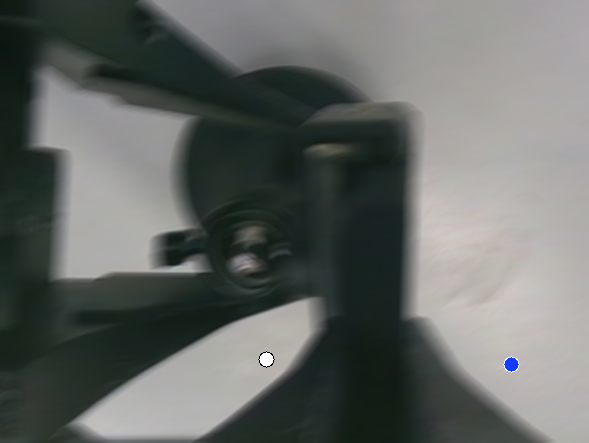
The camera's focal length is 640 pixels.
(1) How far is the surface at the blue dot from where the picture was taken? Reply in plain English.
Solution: Its depth is about 14.0 inches.
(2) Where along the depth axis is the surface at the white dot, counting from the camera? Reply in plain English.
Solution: 14.4 inches.
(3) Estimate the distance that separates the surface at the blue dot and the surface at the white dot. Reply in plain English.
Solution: Close to 5.6 inches.
